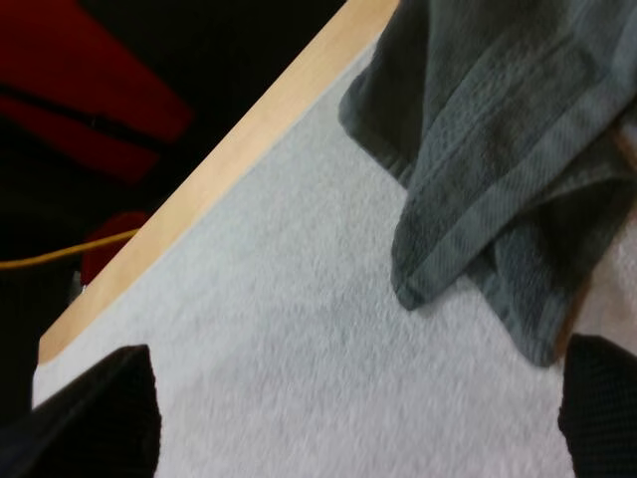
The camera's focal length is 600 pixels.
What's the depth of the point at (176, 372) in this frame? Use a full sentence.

The distance from the camera to the point at (176, 372) is 49.5 centimeters.

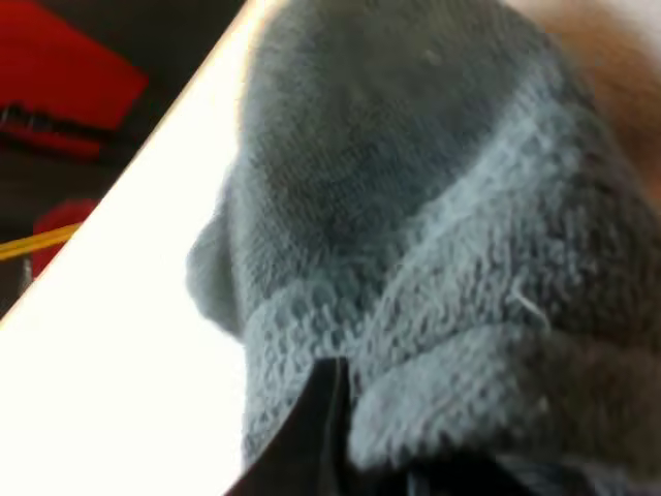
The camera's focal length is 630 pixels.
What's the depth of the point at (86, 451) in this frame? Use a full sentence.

The distance from the camera to the point at (86, 451) is 38.8 centimeters.

